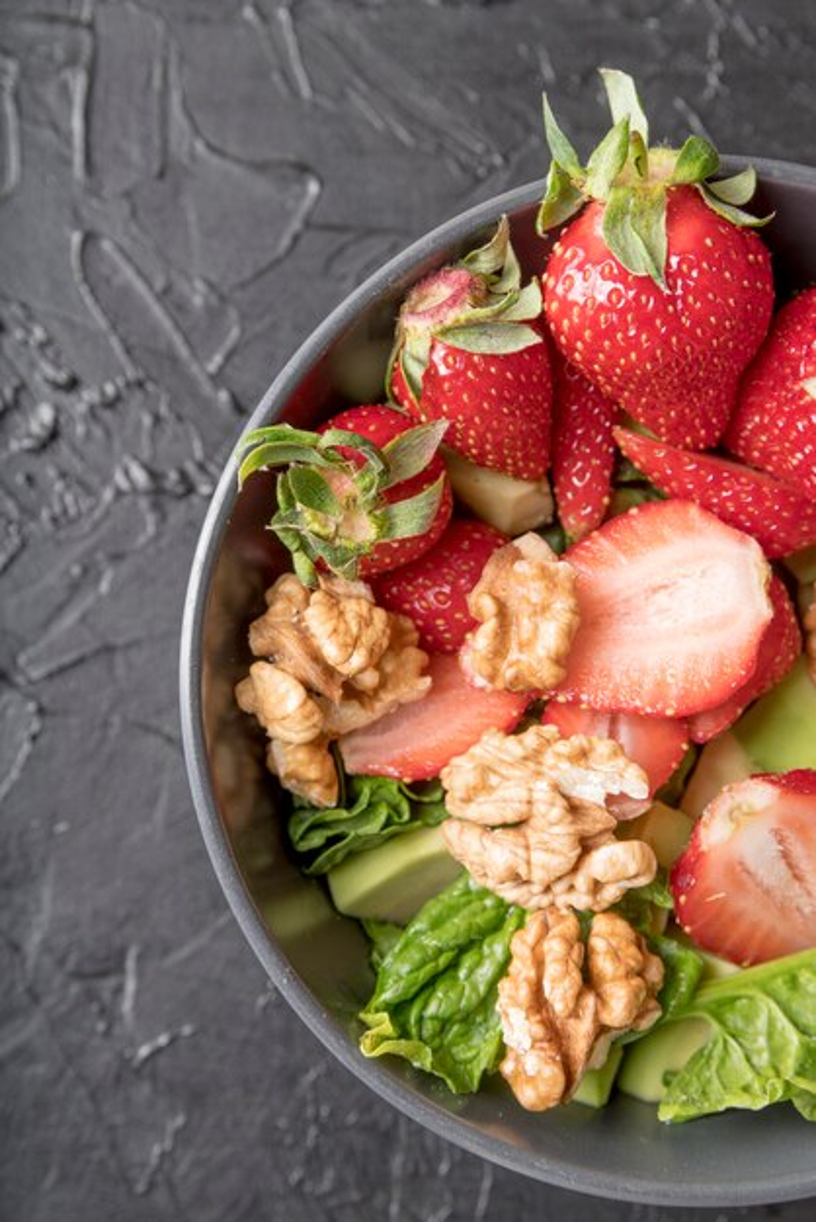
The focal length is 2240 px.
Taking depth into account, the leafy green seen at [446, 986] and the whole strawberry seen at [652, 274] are 0.109 meters apart.
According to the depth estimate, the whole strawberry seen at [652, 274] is 0.299 meters from the camera.
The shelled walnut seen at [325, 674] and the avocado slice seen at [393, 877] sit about 0.035 meters from each other.
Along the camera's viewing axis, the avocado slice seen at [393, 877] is 0.336 meters out.
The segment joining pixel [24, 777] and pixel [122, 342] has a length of 0.076 meters.
